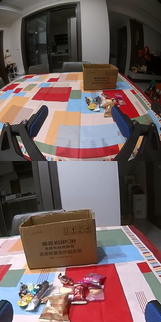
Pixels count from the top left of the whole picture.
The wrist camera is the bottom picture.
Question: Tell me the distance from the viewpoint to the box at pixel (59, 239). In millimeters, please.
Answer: It's roughly 482 millimeters from the lens.

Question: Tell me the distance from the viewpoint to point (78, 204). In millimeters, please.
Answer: It's roughly 1599 millimeters from the lens.

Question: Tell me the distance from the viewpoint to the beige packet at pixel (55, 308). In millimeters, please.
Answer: It's roughly 305 millimeters from the lens.

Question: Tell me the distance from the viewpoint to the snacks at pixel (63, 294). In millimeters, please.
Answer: It's roughly 341 millimeters from the lens.

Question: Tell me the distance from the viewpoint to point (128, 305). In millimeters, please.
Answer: It's roughly 327 millimeters from the lens.

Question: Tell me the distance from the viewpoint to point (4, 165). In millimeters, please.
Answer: It's roughly 3271 millimeters from the lens.

